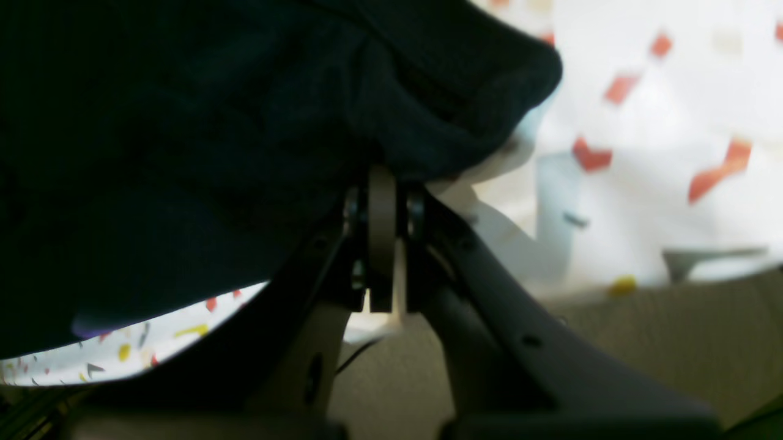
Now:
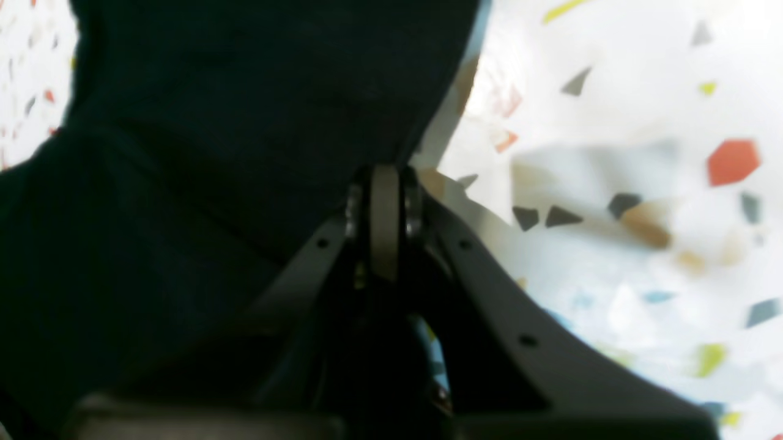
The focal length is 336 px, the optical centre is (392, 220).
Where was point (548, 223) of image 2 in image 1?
moved
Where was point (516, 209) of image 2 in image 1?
moved
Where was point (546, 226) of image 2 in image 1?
moved
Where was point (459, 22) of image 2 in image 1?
out of view
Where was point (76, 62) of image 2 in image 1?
out of view
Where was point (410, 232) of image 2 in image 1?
on the gripper
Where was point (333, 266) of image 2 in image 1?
on the gripper
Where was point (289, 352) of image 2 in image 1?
on the gripper
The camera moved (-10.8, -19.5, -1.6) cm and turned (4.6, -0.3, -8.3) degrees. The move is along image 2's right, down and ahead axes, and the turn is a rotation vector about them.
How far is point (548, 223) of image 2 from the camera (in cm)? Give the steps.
In image 1: it moved, so can't triangulate
Depth by eye: about 10.8 cm
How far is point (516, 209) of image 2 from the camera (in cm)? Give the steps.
In image 1: it moved, so can't triangulate
Depth by eye: about 11.0 cm
